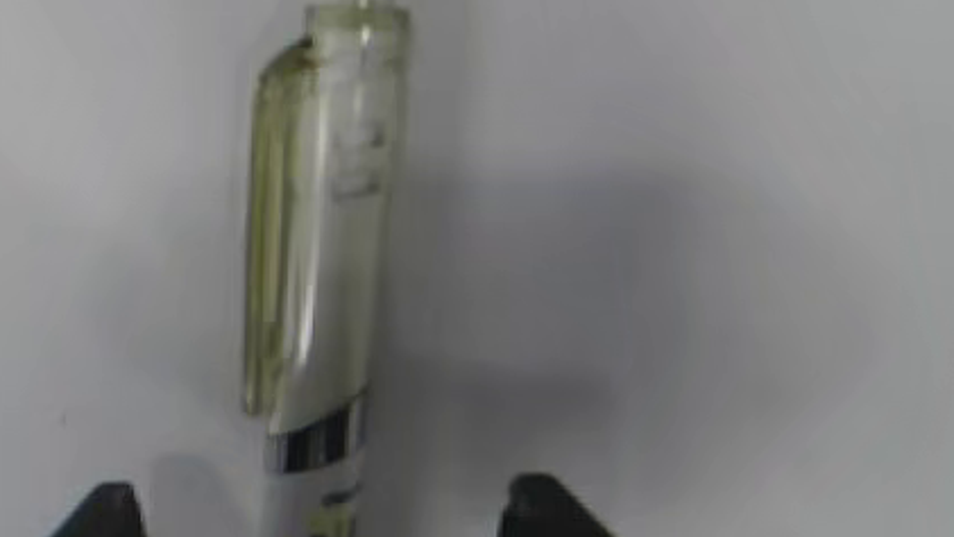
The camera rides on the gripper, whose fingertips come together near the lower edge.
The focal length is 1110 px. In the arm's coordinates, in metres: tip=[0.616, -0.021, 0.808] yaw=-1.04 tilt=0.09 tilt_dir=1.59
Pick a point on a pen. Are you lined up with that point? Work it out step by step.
Pen: pixel (320, 436)
Where the gripper would land: (316, 481)
Gap right in the image ≈ 0.001 m
Gap up in the image ≈ 0.005 m
Image right, in the arm's axes = (cos(yaw), sin(yaw)) = (cos(-1.04), sin(-1.04)) = (0.506, -0.862)
Image up, in the arm's axes = (-sin(yaw), cos(yaw)) = (0.862, 0.506)
Move = gap right × image right + gap up × image up = 0.001 × (0.506, -0.862) + 0.005 × (0.862, 0.506) = (0.005, 0.002) m
Goal = tip + move = (0.616, -0.021) + (0.005, 0.002) = (0.621, -0.019) m
Distance to move = √(0.005² + 0.002²) = 0.005 m
Lined up (within 0.02 m)? 0.005 < 0.02, so yes
